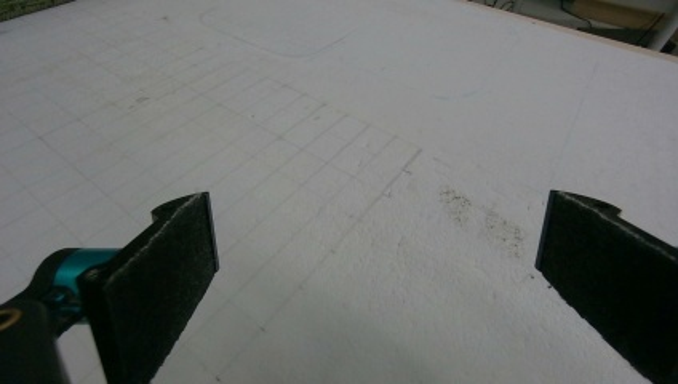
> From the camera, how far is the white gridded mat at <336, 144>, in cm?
It's 22.3 cm away.
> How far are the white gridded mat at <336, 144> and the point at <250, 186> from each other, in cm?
Somewhere around 6.1 cm.
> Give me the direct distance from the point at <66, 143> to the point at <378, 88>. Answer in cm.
My estimate is 21.3 cm.
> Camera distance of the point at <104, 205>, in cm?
18.3 cm.
